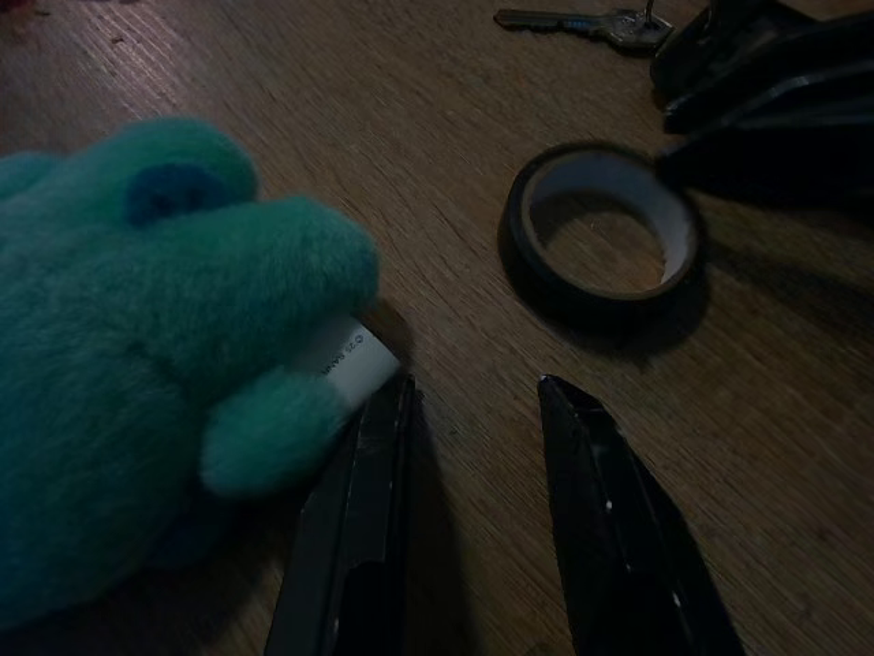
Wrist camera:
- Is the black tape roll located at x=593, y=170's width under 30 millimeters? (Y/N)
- N
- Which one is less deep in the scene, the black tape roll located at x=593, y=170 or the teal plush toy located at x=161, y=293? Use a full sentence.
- The nearer to the camera, of the black tape roll located at x=593, y=170 and the teal plush toy located at x=161, y=293, is the teal plush toy.
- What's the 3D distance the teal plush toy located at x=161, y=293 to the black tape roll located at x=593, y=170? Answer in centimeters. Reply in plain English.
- Straight-line distance, the teal plush toy located at x=161, y=293 to the black tape roll located at x=593, y=170: 10.6 centimeters.
